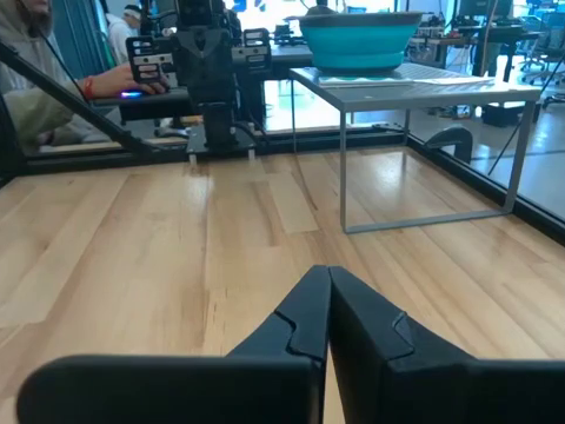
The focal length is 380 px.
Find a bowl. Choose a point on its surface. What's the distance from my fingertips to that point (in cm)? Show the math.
Where the fingertips would meet: pixel (333, 279), depth ≈ 10.9 cm
Bowl: pixel (356, 41), depth ≈ 50.8 cm
Ahead = object depth - fingertip depth = 50.8 - 10.9 = 39.9 cm
Right of the fingertips ≈ 6.9 cm
Down from the fingertips ≈ -24.8 cm
Distance = √(ahead² + right² + down²) = √(39.9² + 6.9² + (-24.8)²) = 47.5 cm
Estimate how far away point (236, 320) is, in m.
0.327
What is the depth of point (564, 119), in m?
4.329
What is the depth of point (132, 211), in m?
0.521
